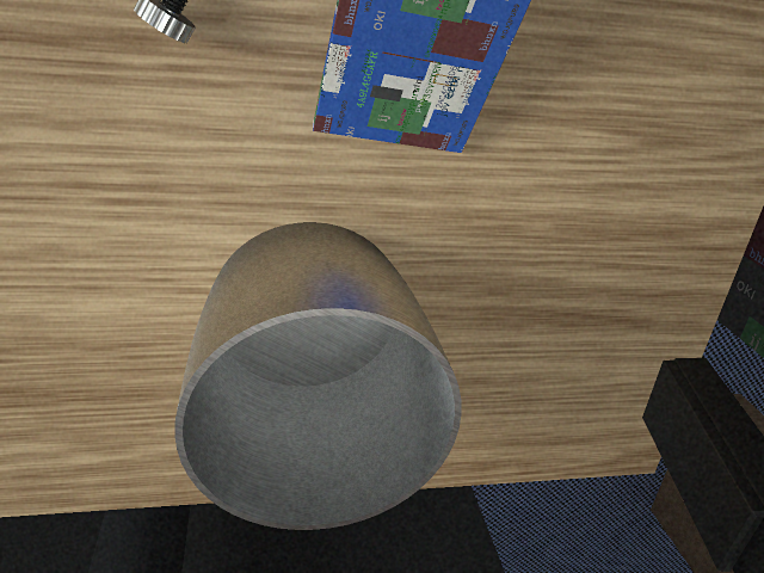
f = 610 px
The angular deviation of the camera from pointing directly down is 30°.
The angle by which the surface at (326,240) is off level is 84°.
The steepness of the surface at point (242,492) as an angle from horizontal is 90°.
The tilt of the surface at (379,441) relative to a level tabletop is 88°.
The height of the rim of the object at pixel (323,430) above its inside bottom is 4 inches.
